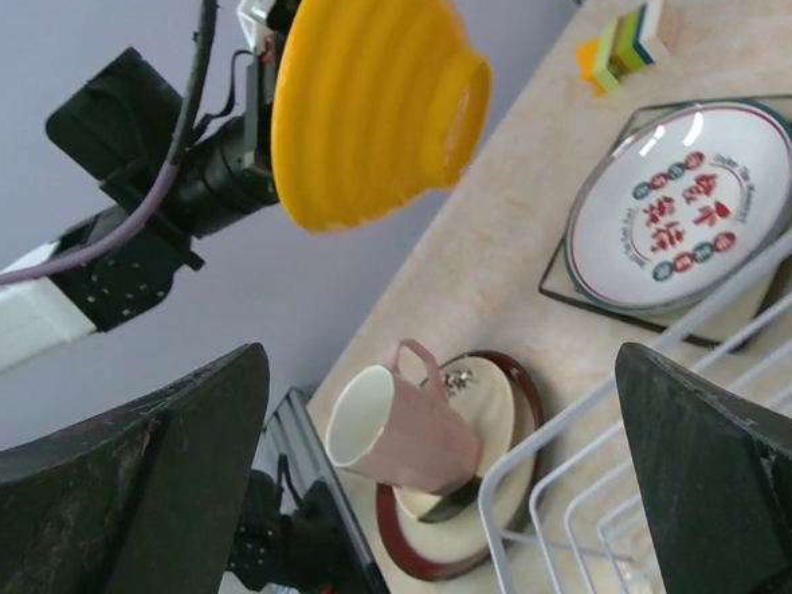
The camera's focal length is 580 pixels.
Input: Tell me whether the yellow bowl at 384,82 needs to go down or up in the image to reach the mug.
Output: Down
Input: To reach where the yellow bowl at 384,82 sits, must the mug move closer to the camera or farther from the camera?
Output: Closer
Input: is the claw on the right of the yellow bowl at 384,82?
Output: Yes
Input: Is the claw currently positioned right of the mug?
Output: Yes
